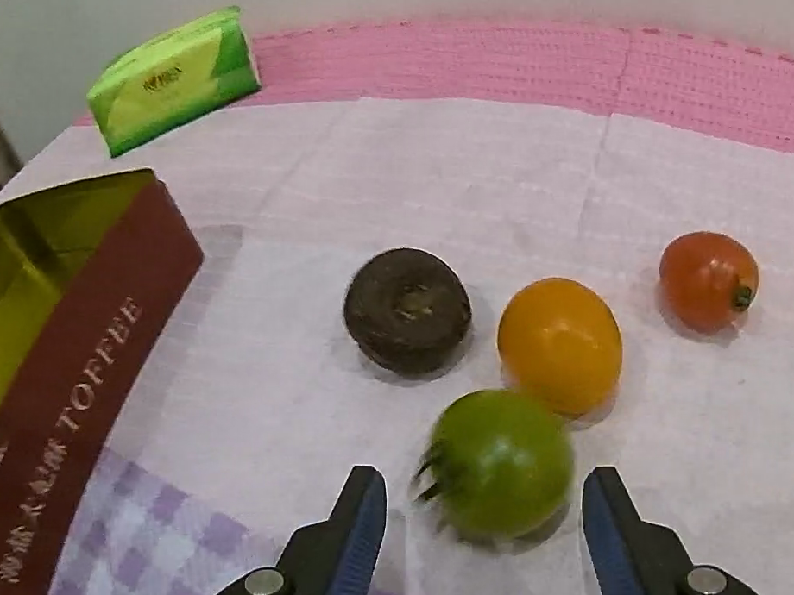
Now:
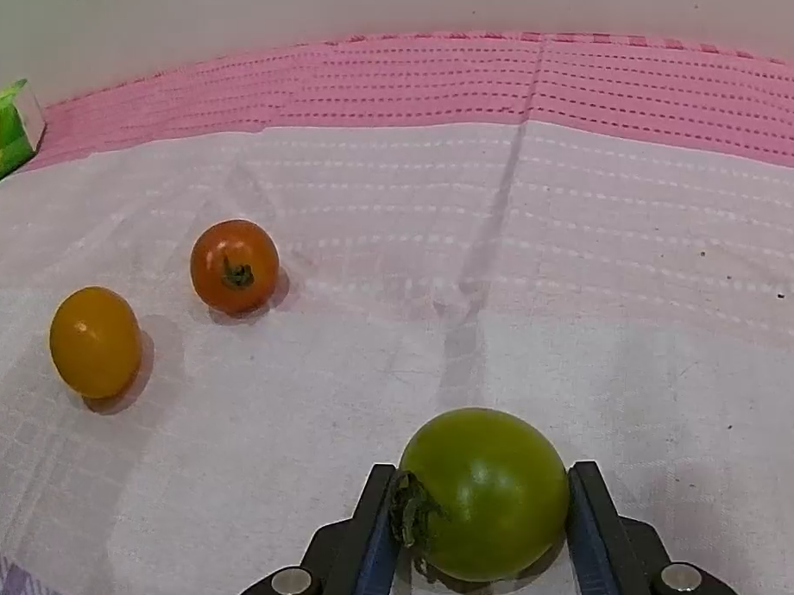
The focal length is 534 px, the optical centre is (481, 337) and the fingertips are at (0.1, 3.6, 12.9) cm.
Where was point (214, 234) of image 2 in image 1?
[697, 244]
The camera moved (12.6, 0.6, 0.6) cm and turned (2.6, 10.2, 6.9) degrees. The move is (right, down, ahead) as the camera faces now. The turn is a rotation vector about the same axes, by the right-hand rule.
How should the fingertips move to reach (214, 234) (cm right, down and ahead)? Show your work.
Same point in image 1: (697, 244)
Lens distortion: too large to triangulate
Depth ≈ 15.7 cm
Right of the camera ≈ -8.7 cm
Down from the camera ≈ -3.4 cm
Offset = (right, down, depth) - fingertips = (-8.7, -3.4, 15.7) - (0.1, 3.6, 12.9) = (-8.8, -7.0, 2.8) cm
Between the fingers? no
